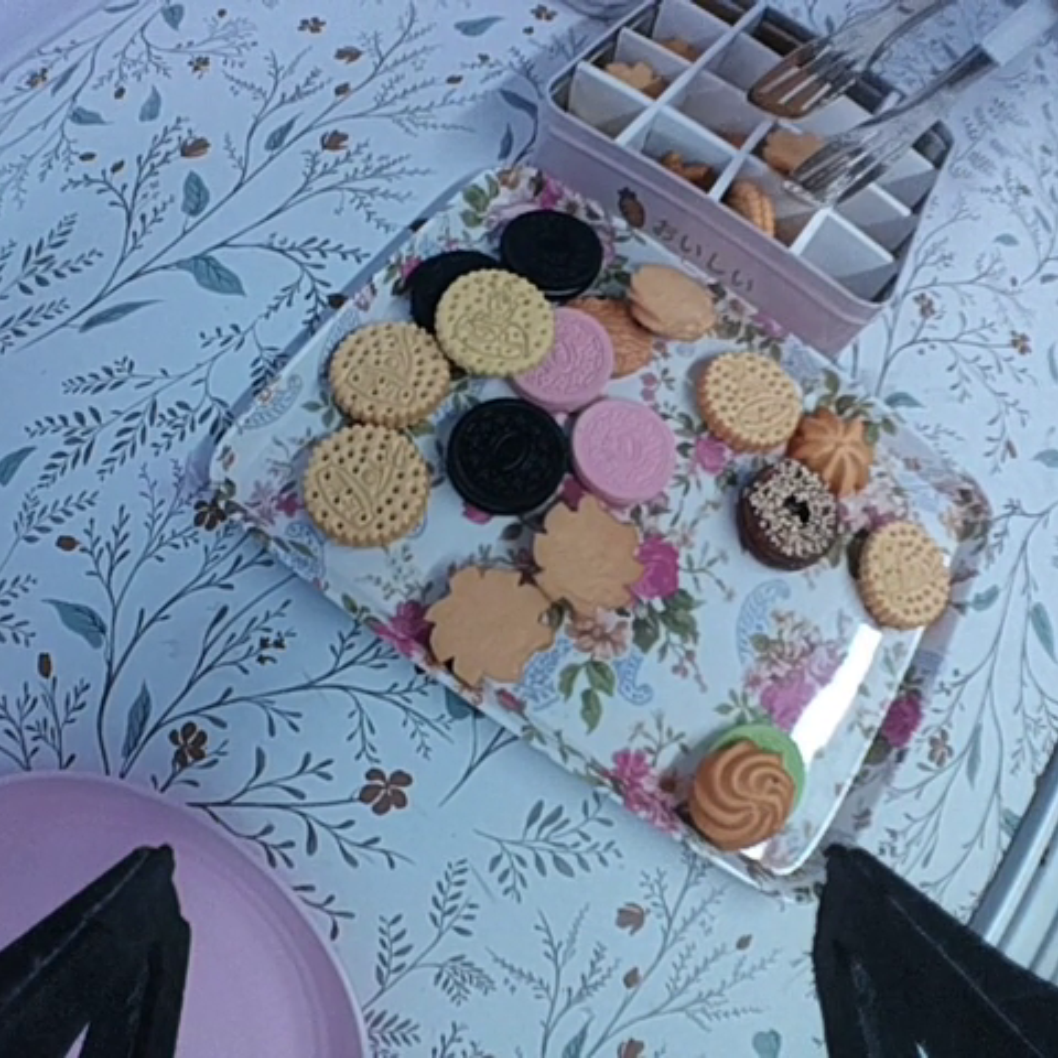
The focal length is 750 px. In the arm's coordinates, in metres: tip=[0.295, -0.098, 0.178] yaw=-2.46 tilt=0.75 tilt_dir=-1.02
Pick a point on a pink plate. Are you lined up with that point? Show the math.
Pink plate: at (20, 843)
Going straight down, the gripper lands at: (445, 802)
Gap right in the picture ≈ -0.161 m
Gap up in the picture ≈ -0.025 m
Picture right, in the arm's axes = (cos(yaw), sin(yaw)) = (cos(-2.46), sin(-2.46)) = (-0.777, -0.630)
Picture up, in the arm's axes = (-sin(yaw), cos(yaw)) = (0.630, -0.777)
Move = gap right × picture right + gap up × picture up = -0.161 × (-0.777, -0.630) + (-0.025) × (0.630, -0.777) = (0.109, 0.121) m
New position = tip + move = (0.295, -0.098) + (0.109, 0.121) = (0.404, 0.023) m
Distance to move = √(0.109² + 0.121²) = 0.163 m
Lined up (within 0.02 m)? 0.163 ≥ 0.02, so no
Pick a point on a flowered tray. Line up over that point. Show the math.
Flowered tray: at (726, 640)
Going straight down, the gripper lands at: (445, 802)
Gap right in the picture ≈ 0.110 m
Gap up in the picture ≈ 0.060 m
Picture right, in the arm's axes = (cos(yaw), sin(yaw)) = (cos(-2.46), sin(-2.46)) = (-0.777, -0.630)
Picture up, in the arm's axes = (-sin(yaw), cos(yaw)) = (0.630, -0.777)
Move = gap right × picture right + gap up × picture up = 0.110 × (-0.777, -0.630) + 0.060 × (0.630, -0.777) = (-0.048, -0.116) m
New position = tip + move = (0.295, -0.098) + (-0.048, -0.116) = (0.247, -0.214) m
Distance to move = √((-0.048)² + (-0.116)²) = 0.126 m
Lined up before moving (within 0.02 m)? 0.126 ≥ 0.02, so no
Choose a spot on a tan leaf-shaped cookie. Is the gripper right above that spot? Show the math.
Tan leaf-shaped cookie: at (583, 552)
Going straight down, the gripper lands at: (445, 802)
Gap right in the picture ≈ 0.049 m
Gap up in the picture ≈ 0.092 m
Picture right, in the arm's axes = (cos(yaw), sin(yaw)) = (cos(-2.46), sin(-2.46)) = (-0.777, -0.630)
Picture up, in the arm's axes = (-sin(yaw), cos(yaw)) = (0.630, -0.777)
Move = gap right × picture right + gap up × picture up = 0.049 × (-0.777, -0.630) + 0.092 × (0.630, -0.777) = (0.020, -0.102) m
New position = tip + move = (0.295, -0.098) + (0.020, -0.102) = (0.315, -0.200) m
Distance to move = √(0.020² + (-0.102)²) = 0.104 m
Lined up (within 0.02 m)? 0.104 ≥ 0.02, so no
